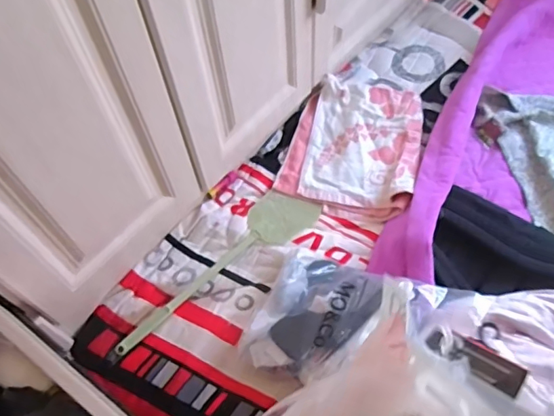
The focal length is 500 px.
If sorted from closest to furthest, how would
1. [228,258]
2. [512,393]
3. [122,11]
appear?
[512,393] → [122,11] → [228,258]

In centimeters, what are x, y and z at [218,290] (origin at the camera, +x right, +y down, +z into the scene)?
(-11.2, 16.3, 99.6)

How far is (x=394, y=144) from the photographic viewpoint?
1.129m

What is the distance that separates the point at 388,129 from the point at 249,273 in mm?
453

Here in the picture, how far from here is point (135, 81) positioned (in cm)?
76.2

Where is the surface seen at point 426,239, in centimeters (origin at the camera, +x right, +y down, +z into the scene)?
(27.6, 5.9, 90.3)

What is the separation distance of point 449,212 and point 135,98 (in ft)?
2.000

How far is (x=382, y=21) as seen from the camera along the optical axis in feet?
4.167

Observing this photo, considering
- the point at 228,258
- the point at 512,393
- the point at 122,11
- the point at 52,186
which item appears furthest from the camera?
the point at 228,258

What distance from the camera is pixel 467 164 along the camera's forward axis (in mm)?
1118

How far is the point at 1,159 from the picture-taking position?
0.678 m

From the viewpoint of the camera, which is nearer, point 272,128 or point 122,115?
point 122,115

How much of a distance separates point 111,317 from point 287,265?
33.9cm

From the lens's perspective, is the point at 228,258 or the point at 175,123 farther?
the point at 228,258

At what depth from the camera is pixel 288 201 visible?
3.532 feet

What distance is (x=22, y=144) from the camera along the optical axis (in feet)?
2.271

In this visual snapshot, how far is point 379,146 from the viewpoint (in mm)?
1133

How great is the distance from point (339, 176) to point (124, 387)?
0.592 m

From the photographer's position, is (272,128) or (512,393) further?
(272,128)

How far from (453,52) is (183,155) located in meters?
0.778

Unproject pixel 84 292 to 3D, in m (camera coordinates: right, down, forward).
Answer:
(-0.333, 0.150, 0.917)

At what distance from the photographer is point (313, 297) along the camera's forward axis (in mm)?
890

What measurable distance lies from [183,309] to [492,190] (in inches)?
27.78
